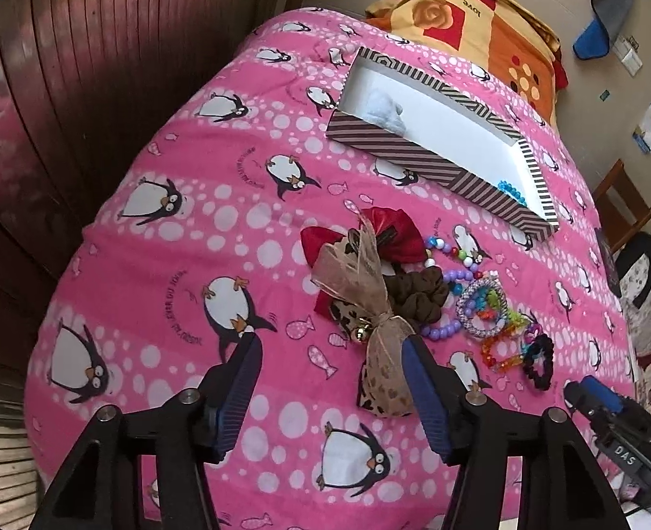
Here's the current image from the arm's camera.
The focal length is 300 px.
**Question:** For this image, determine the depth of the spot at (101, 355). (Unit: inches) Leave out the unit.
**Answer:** 5.5

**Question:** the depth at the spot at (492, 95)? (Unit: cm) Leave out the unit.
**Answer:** 47.8

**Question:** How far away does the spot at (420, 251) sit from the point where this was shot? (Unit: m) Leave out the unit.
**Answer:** 0.238

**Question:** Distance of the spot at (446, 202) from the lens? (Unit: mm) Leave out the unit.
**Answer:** 297

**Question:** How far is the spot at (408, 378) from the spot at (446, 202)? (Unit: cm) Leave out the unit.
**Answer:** 24.1

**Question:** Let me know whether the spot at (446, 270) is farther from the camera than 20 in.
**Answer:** No

